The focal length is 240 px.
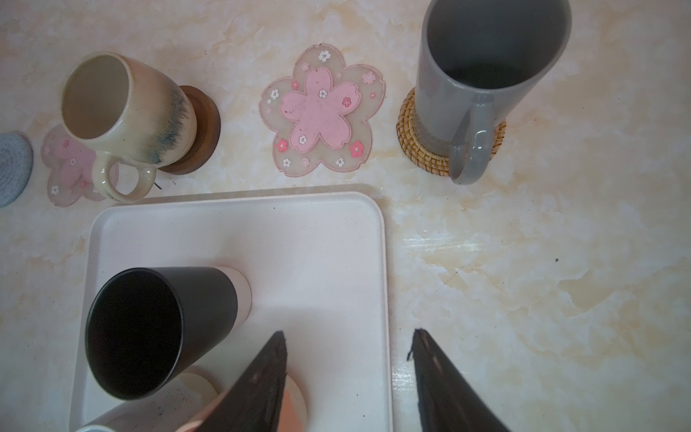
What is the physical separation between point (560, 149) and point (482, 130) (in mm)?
152

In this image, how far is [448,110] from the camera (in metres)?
0.165

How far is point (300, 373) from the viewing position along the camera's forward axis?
25.4cm

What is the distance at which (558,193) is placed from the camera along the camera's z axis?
0.231 meters

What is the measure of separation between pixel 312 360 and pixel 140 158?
26.6 centimetres

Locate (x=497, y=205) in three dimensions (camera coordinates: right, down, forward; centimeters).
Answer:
(14.7, -0.1, 24.0)

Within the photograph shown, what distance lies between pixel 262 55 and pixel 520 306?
1.289ft

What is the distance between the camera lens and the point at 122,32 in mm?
364

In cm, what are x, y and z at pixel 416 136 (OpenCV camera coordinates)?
(7.2, -6.9, 25.4)

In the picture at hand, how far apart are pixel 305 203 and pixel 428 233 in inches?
5.35

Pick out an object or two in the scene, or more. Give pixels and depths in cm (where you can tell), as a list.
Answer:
- grey tall cup [486,67]
- rattan coaster [414,150]: 25.7 cm

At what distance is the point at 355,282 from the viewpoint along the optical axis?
254 mm

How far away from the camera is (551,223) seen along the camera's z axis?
22.9cm

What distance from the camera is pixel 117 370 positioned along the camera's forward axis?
0.191 meters

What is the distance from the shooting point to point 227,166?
303 mm

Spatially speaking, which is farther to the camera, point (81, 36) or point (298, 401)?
point (81, 36)

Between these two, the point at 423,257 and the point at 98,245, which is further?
the point at 98,245

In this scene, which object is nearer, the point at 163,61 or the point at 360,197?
the point at 360,197
